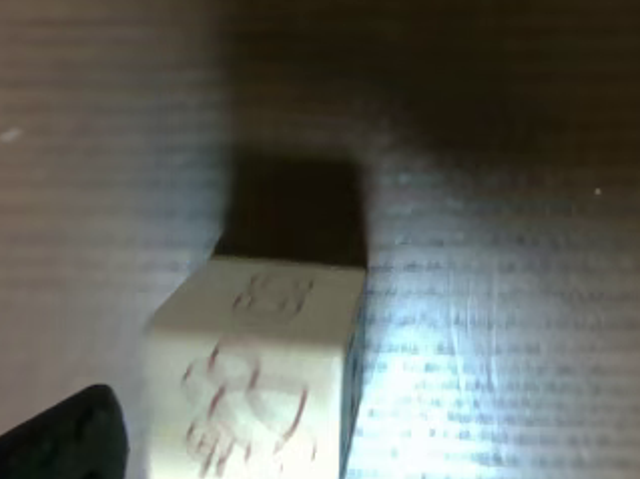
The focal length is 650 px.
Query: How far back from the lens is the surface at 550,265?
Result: Depth: 114 mm.
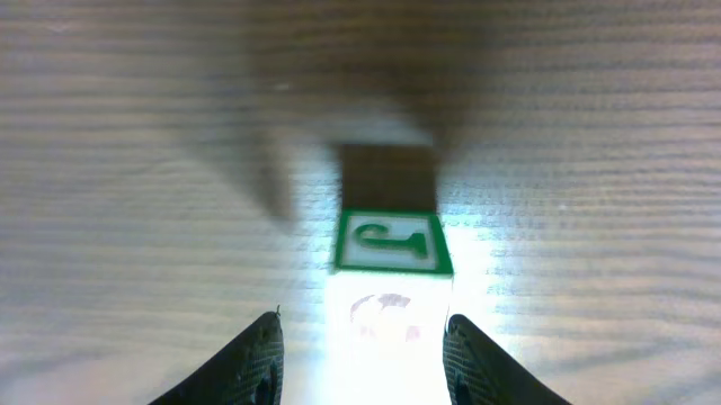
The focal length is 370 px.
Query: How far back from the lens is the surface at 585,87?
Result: Depth: 91 mm.
